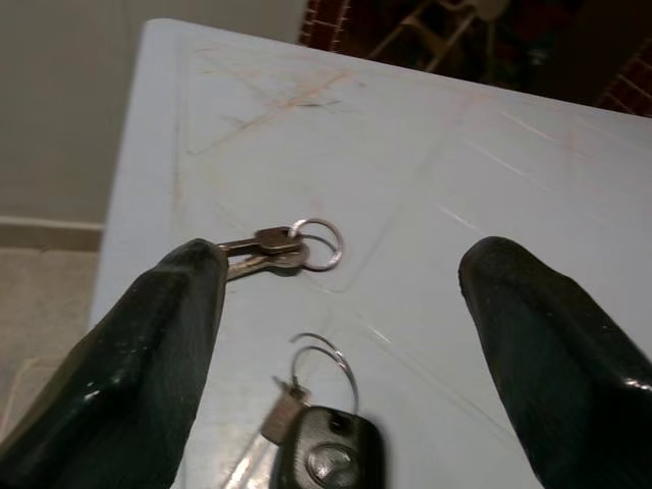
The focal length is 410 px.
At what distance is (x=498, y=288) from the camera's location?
8.3cm

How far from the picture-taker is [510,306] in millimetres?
79

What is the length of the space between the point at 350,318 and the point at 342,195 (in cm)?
8.7

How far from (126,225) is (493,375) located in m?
0.16

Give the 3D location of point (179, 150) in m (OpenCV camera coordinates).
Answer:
(-0.081, -0.049, 0.230)

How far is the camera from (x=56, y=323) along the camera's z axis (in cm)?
85.8

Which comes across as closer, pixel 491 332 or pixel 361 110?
pixel 491 332

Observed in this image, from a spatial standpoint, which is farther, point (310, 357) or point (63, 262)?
point (63, 262)

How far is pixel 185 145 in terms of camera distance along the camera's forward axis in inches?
9.27

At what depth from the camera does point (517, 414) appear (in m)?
0.08

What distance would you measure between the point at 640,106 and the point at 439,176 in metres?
1.02

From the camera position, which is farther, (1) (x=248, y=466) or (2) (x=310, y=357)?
(2) (x=310, y=357)

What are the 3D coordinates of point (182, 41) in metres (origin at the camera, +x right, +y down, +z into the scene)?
(-0.114, -0.158, 0.331)

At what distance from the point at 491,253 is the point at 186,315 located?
0.07m

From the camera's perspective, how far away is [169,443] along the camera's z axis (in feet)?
0.23

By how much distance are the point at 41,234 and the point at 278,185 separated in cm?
93.3

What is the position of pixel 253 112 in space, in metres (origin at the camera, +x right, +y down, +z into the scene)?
(-0.049, -0.085, 0.281)

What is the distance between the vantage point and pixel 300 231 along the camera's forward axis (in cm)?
20.4

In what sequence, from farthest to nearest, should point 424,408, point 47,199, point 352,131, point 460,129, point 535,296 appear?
point 47,199
point 460,129
point 352,131
point 424,408
point 535,296

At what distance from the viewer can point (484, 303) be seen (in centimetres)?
9.0

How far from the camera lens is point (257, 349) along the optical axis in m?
0.16

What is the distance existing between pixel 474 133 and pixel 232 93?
209mm

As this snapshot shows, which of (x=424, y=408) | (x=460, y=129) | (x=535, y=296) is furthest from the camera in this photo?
(x=460, y=129)
